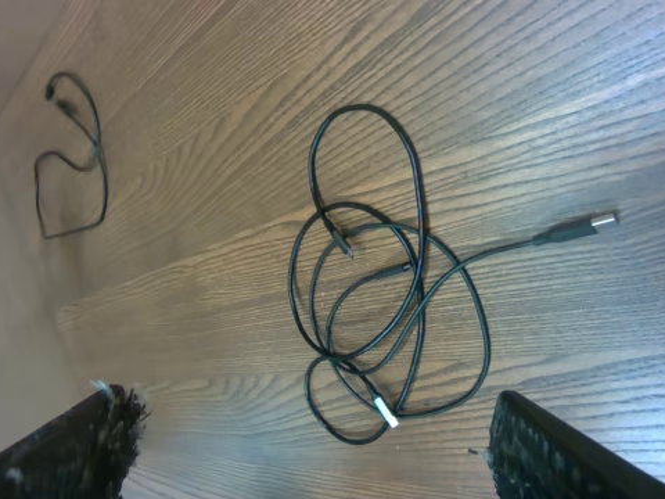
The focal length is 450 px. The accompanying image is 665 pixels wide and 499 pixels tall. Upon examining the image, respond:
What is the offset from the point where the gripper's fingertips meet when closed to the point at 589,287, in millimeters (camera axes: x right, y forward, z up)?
(173, 206, 9)

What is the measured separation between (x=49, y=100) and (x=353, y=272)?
0.590 m

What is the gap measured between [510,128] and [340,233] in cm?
16.1

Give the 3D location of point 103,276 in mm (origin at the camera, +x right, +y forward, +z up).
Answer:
(-371, 714, -44)

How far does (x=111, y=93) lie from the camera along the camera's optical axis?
22.64 inches

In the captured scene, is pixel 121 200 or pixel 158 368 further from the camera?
pixel 158 368

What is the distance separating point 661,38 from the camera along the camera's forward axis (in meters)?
0.249

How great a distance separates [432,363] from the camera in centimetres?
38.6

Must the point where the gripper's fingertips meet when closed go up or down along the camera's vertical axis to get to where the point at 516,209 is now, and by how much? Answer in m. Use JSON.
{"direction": "up", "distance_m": 0.062}

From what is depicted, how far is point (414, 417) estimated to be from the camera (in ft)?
1.347

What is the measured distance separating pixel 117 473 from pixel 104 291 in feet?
2.358

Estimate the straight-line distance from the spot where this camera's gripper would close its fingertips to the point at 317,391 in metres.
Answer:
0.401

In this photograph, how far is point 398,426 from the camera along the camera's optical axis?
16.76 inches

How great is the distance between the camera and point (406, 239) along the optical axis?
0.371 metres

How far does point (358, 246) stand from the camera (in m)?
0.403

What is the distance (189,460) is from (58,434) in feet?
2.326

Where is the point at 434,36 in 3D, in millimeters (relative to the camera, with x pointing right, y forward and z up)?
(72, 319, 151)

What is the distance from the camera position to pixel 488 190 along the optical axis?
324 mm

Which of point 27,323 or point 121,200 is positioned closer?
point 121,200

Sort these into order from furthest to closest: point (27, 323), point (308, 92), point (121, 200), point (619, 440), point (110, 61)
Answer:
point (27, 323) > point (121, 200) > point (110, 61) > point (308, 92) > point (619, 440)

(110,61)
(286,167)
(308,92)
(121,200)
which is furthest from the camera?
(121,200)

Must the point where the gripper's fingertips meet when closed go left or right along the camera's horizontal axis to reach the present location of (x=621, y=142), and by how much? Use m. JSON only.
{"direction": "right", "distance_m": 0.175}

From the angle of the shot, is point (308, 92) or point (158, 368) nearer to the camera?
point (308, 92)

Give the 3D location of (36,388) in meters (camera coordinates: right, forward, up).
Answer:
(-0.564, 0.835, -0.266)

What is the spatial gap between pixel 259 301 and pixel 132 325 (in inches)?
12.20

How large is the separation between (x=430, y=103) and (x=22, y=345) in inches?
34.63

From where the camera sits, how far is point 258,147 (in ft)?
1.460
